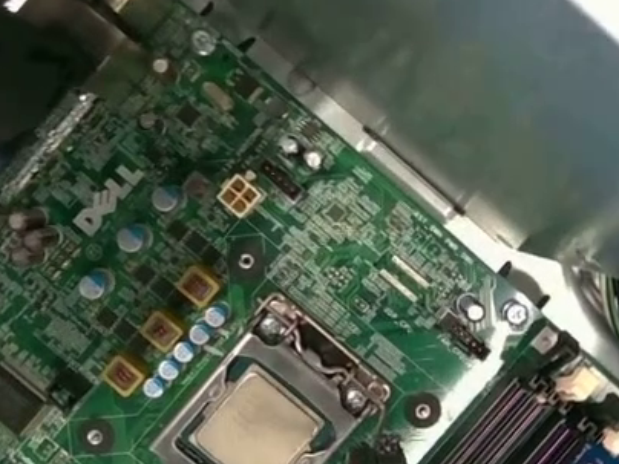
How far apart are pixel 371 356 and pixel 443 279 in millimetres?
34

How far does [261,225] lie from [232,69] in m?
0.051

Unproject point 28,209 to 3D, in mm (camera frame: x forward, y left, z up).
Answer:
(197, 90, 7)

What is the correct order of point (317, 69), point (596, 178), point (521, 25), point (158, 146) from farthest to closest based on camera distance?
point (158, 146) > point (317, 69) > point (596, 178) > point (521, 25)

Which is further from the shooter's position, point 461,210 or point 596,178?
point 461,210

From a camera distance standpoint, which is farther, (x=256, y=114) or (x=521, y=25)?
(x=256, y=114)

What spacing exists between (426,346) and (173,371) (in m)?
0.081

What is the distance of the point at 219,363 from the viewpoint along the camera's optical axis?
0.195 m

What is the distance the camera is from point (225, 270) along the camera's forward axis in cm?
19.7

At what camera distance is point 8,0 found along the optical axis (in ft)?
0.528

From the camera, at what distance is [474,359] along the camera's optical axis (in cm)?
19.7

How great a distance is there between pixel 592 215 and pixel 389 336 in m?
0.106

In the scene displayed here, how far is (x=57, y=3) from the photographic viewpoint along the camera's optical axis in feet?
0.533

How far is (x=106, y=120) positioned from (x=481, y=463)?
0.164 m

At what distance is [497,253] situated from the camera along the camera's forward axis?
203 mm

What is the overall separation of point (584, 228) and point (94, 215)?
148 mm

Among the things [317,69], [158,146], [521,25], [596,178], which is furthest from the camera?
[158,146]

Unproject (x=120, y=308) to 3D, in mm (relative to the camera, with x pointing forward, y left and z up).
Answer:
(199, 61, -25)

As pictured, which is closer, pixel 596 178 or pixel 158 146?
pixel 596 178

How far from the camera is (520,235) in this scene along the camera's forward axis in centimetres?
16.4

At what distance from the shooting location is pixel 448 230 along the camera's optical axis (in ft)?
0.650

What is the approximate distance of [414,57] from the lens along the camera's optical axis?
0.329 feet

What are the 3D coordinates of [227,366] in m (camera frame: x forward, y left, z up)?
(0.194, 0.026, -0.043)
